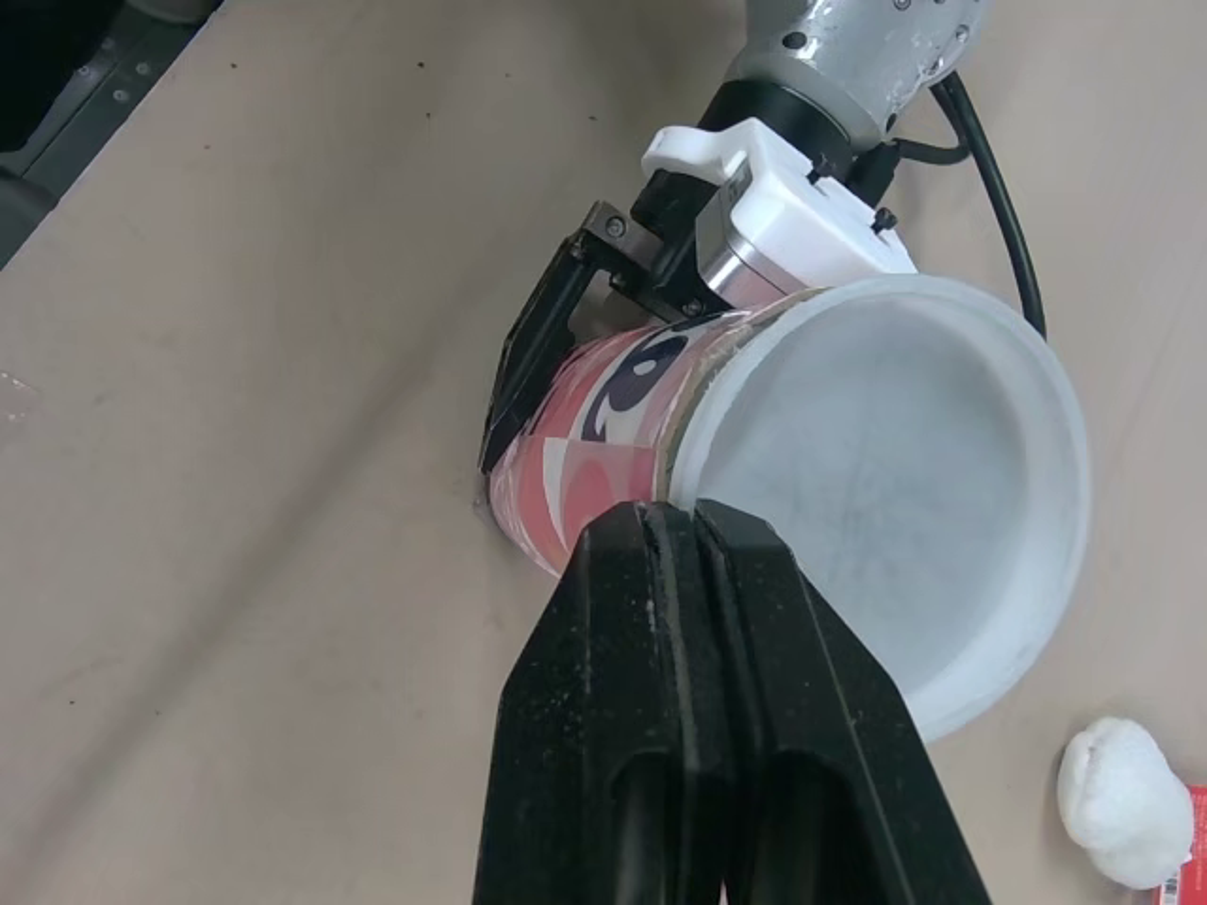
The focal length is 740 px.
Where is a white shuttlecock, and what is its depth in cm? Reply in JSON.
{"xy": [1124, 806], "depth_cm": 31.6}
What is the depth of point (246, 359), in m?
0.215
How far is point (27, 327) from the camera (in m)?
0.197
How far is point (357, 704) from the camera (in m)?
0.226
